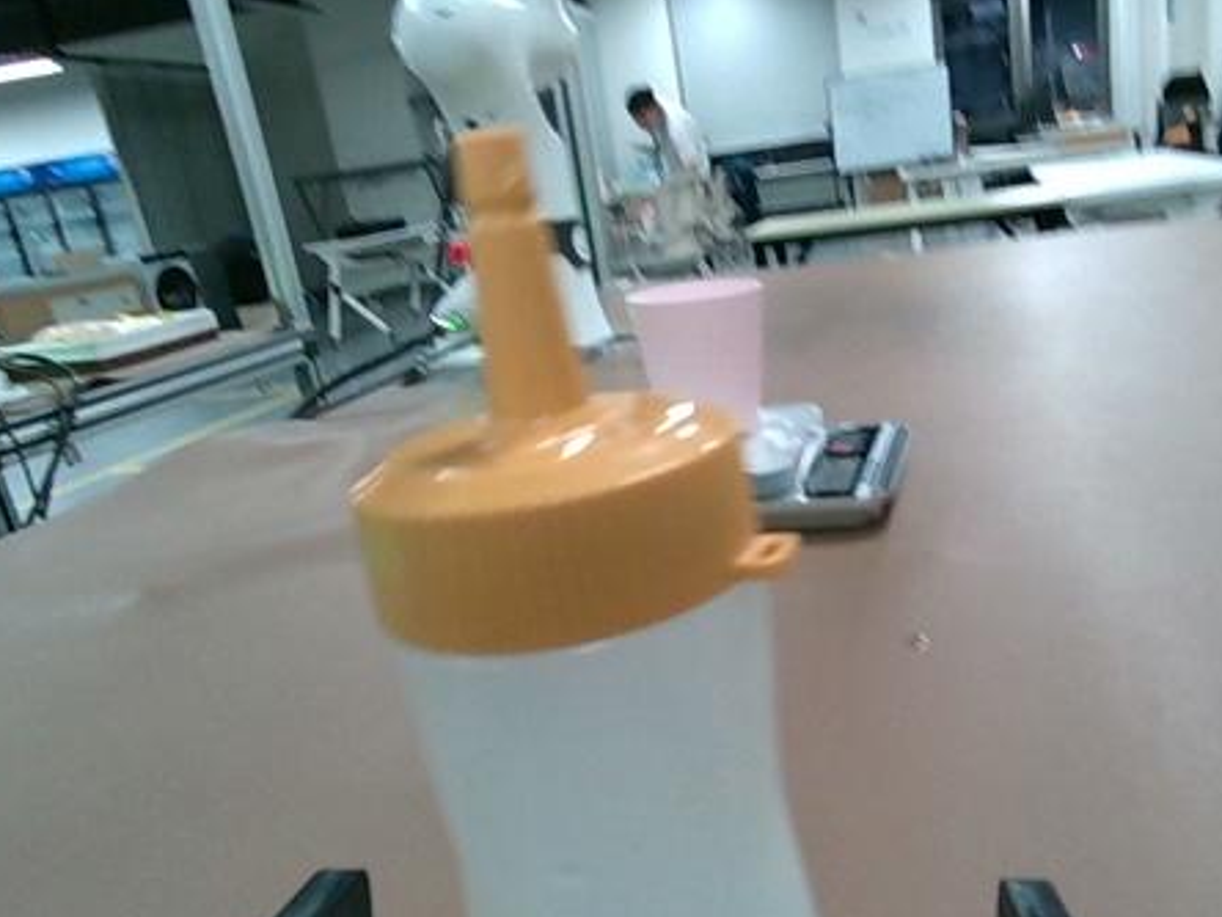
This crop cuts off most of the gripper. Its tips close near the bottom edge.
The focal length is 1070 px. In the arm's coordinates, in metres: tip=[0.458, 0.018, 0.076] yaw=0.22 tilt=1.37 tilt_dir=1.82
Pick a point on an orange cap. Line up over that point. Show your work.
Orange cap: at (571, 519)
Where the gripper would land: (693, 899)
Error right in the image ~ 0.000 m
Error up in the image ~ -0.025 m, after correcting for the viewing angle (in raw pixels, the point is above the landing spot)
Image right, in the arm's axes = (cos(yaw), sin(yaw)) = (cos(0.22), sin(0.22)) = (0.976, 0.218)
Image up, in the arm's axes = (-sin(yaw), cos(yaw)) = (-0.218, 0.976)
Move = error right * image right + error up * image up = 0.000 * (0.976, 0.218) + (-0.025) * (-0.218, 0.976) = (0.005, -0.024) m
Goal = tip + move = (0.458, 0.018) + (0.005, -0.024) = (0.463, -0.006) m
Length of the move = sqrt(0.005**2 + (-0.024)**2) = 0.025 m
Lined up before moving (within 0.02 m)? 0.025 >= 0.02, so no
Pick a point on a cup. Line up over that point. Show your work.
Cup: at (697, 329)
Where the gripper would land: (693, 899)
Error right in the image ~ -0.016 m
Error up in the image ~ 0.442 m
Image right, in the arm's axes = (cos(yaw), sin(yaw)) = (cos(0.22), sin(0.22)) = (0.976, 0.218)
Image up, in the arm's axes = (-sin(yaw), cos(yaw)) = (-0.218, 0.976)
Move = error right * image right + error up * image up = -0.016 * (0.976, 0.218) + 0.442 * (-0.218, 0.976) = (-0.112, 0.428) m
Goal = tip + move = (0.458, 0.018) + (-0.112, 0.428) = (0.346, 0.446) m
Length of the move = sqrt((-0.112)**2 + 0.428**2) = 0.442 m
Lined up before moving (within 0.02 m)? 0.442 >= 0.02, so no
